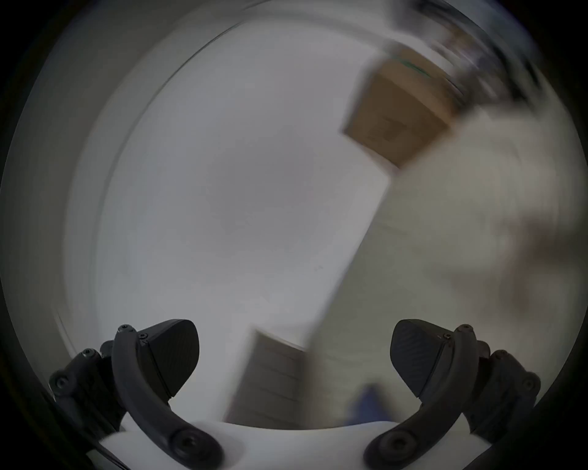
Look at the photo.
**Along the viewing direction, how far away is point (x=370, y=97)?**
66.4cm

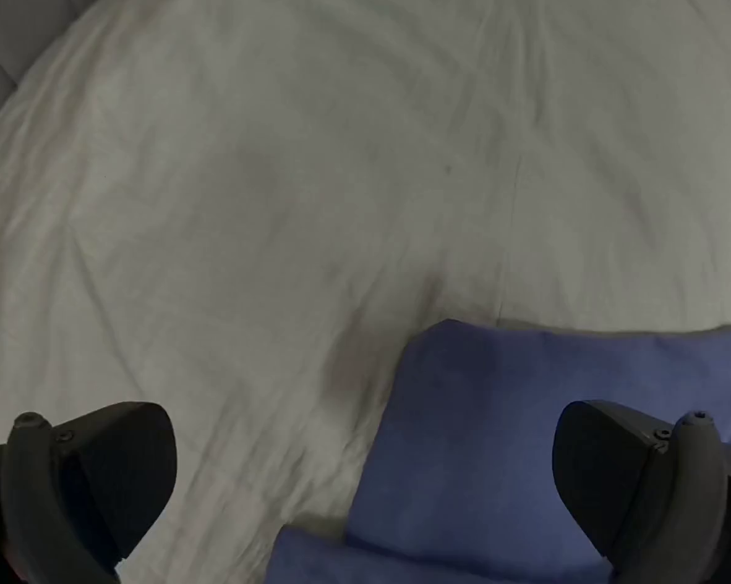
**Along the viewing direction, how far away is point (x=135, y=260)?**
16.0cm

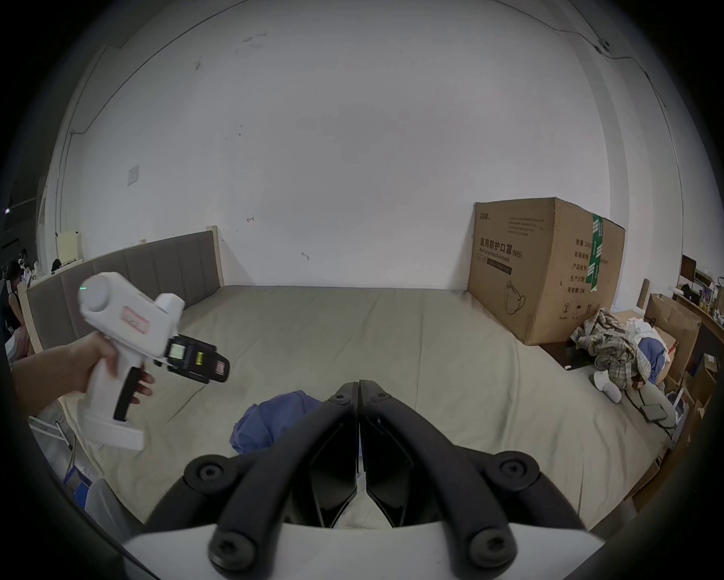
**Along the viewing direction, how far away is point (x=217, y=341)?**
58.9cm

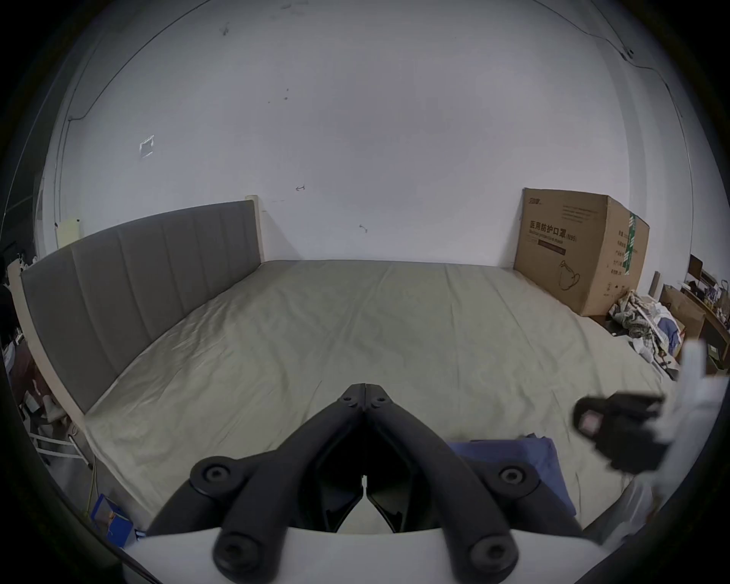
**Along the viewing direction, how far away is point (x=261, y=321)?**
55.9cm

